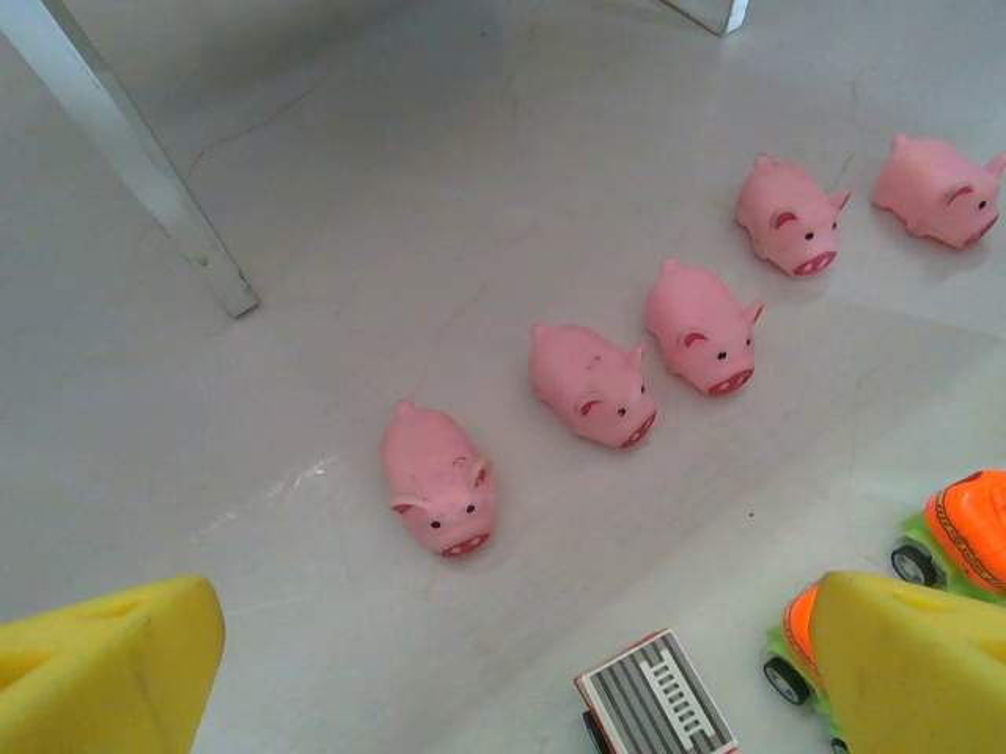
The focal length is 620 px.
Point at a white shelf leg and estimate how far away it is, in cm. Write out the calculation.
Position in the image: (142, 165)
Endpoints: (111, 167), (151, 135)
Span in pixels = √((151 − 111)² + (167 − 135)²) = 51 px
Real span ≈ 1.6 cm
Depth = focal length × real span ÷ span in pixels = 620 × 1.6 ÷ 51 = 19.5 cm
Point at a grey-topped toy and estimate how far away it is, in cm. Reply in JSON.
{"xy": [657, 696], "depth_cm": 14.5}
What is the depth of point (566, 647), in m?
0.184
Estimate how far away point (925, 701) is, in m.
0.070
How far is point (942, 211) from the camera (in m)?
0.234
